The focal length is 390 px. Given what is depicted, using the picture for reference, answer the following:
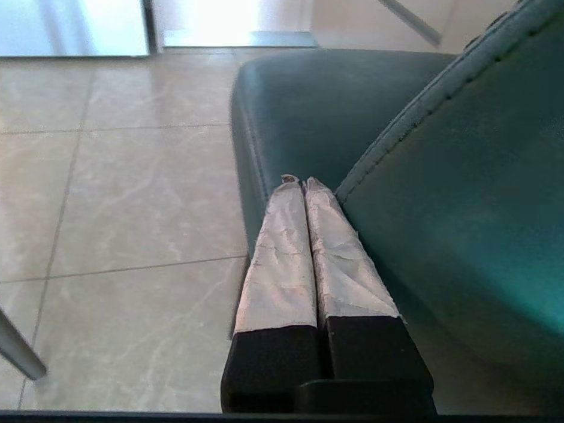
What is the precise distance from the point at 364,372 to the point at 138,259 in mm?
942

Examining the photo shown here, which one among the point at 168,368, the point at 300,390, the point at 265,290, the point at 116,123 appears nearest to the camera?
the point at 300,390

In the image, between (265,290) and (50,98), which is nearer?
(265,290)

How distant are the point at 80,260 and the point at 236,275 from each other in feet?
1.234

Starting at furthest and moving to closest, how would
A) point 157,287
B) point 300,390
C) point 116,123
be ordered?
point 116,123, point 157,287, point 300,390

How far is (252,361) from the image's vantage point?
0.071 metres

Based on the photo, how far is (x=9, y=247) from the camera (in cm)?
91.3

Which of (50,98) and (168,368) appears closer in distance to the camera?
(168,368)

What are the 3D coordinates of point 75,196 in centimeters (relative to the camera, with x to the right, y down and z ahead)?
(-57.5, -4.3, 106.0)

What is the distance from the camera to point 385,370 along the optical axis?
0.229 feet

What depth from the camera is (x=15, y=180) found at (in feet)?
3.539

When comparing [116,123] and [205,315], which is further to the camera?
[116,123]

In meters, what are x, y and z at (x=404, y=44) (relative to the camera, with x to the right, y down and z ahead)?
(0.339, -0.465, 1.081)

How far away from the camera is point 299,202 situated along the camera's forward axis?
12.2 cm

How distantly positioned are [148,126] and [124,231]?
0.489 meters

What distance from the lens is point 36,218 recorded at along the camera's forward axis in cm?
98.5

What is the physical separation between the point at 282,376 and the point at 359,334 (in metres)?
0.018

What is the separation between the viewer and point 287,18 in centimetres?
176.4

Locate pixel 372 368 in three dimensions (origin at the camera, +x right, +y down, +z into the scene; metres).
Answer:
(0.016, 0.029, 0.070)

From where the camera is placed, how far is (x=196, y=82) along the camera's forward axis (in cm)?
157.5

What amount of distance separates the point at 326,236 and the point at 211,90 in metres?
1.553

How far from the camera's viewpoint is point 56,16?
144.4cm

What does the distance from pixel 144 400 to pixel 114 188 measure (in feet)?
2.016
